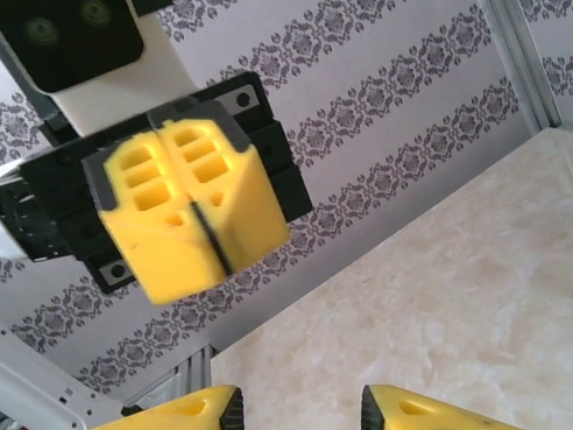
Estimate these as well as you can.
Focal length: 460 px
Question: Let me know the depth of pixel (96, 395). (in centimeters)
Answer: 48.7 centimeters

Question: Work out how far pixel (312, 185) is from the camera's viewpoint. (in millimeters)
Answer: 784 millimeters

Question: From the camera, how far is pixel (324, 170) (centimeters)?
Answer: 78.0 centimeters

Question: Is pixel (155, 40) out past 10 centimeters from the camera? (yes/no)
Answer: yes

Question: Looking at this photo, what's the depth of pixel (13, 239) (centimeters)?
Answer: 30.1 centimeters

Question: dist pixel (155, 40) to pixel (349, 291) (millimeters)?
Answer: 589 millimeters

